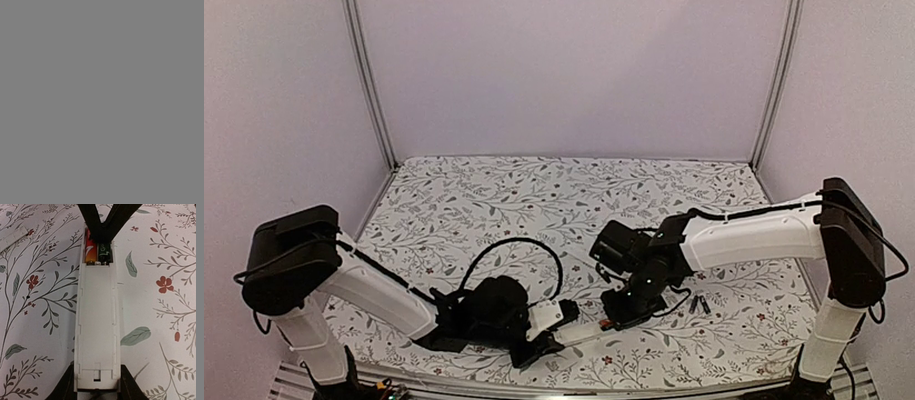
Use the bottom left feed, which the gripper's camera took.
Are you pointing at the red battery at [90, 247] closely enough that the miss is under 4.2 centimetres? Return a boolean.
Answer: False
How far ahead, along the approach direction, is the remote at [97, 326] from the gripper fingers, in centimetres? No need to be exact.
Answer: 1 centimetre
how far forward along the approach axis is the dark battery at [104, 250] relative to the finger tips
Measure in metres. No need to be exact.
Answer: 0.06 metres
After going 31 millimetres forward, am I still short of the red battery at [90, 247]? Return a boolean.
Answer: True
